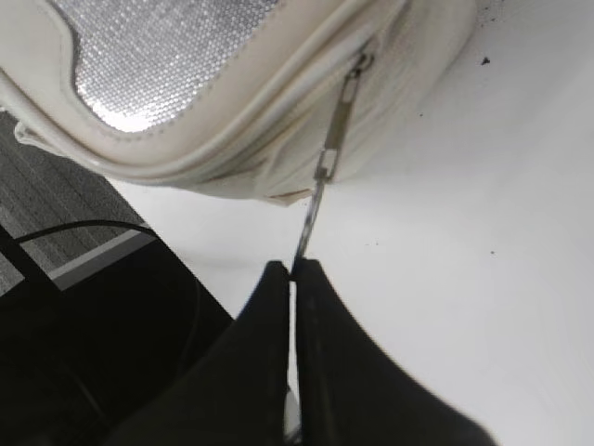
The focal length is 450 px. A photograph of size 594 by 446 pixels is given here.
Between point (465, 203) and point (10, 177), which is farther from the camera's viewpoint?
point (10, 177)

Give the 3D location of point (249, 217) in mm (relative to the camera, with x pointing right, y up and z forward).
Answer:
(-28, -7, 258)

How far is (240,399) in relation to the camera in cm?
6.5

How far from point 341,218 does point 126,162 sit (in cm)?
13.4

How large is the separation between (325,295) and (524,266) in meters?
0.14

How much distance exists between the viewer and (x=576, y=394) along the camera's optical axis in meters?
0.20

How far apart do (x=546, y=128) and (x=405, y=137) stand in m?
0.06

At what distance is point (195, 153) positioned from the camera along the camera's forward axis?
12.0 cm

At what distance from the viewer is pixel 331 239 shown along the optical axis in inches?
9.43

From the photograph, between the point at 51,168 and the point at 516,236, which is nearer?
the point at 516,236

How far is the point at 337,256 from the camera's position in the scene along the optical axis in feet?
0.78

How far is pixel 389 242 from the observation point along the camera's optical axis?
8.96 inches

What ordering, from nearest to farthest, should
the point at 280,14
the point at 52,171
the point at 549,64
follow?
the point at 280,14
the point at 549,64
the point at 52,171

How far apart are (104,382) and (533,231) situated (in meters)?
0.41

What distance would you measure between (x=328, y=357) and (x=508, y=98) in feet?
0.56

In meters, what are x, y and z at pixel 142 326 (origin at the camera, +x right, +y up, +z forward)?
(-0.168, -0.129, 0.491)

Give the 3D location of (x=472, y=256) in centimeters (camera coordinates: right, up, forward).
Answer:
(8.1, -2.4, 21.3)

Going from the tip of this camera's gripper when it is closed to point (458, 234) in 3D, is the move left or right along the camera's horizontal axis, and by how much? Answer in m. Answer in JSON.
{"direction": "right", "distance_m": 0.076}

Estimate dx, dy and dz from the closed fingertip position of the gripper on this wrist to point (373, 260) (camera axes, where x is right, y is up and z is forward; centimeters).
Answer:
(3.9, -0.2, 11.0)

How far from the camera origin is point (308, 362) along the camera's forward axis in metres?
0.08

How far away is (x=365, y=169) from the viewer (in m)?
0.23

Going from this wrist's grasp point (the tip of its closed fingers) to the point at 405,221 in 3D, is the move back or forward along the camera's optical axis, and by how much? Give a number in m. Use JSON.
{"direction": "forward", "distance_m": 0.103}

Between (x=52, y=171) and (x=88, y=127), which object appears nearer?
(x=88, y=127)

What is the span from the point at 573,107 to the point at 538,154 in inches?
0.92

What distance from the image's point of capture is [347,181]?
234 mm

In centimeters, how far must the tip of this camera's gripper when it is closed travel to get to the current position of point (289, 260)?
12.9

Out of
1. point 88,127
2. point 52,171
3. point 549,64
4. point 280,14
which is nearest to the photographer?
point 280,14
